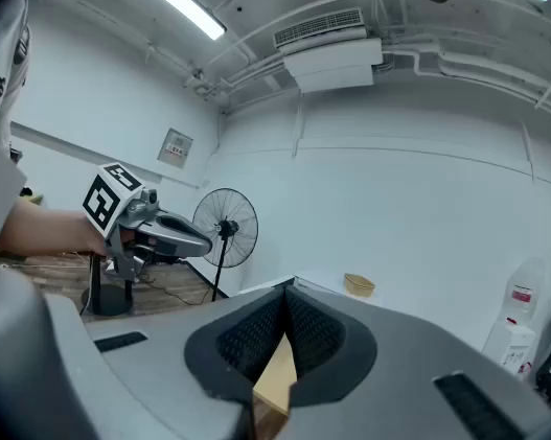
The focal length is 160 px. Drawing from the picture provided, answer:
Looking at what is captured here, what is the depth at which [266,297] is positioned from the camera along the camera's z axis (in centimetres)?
9.3

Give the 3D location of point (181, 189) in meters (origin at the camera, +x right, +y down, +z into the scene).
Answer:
(-1.667, -0.516, 2.560)

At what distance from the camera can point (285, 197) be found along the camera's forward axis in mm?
1772

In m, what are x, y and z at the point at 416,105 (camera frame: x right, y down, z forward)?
(1.463, -1.190, 1.040)

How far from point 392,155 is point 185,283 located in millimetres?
3258

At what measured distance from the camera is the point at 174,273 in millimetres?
2553

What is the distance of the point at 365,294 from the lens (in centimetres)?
61.5

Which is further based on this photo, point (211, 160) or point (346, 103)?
point (211, 160)

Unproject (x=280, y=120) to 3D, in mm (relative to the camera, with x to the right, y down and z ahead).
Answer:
(60, -1414, 2010)

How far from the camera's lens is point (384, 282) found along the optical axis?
108.3 centimetres

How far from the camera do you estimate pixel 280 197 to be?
1815mm

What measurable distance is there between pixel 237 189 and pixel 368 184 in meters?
1.711

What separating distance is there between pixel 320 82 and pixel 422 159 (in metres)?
1.361

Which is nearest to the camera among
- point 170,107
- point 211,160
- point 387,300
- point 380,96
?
point 387,300

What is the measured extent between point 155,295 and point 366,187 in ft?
9.450

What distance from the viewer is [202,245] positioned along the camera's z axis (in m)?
0.220

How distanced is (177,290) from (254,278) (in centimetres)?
131.1

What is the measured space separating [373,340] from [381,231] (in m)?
1.401

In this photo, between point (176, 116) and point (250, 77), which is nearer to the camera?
point (250, 77)

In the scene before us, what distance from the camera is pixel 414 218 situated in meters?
1.018

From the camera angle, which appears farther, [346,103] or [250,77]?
[250,77]

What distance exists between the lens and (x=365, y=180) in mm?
1300

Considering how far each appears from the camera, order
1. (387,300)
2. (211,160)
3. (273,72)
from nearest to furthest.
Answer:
1. (387,300)
2. (273,72)
3. (211,160)
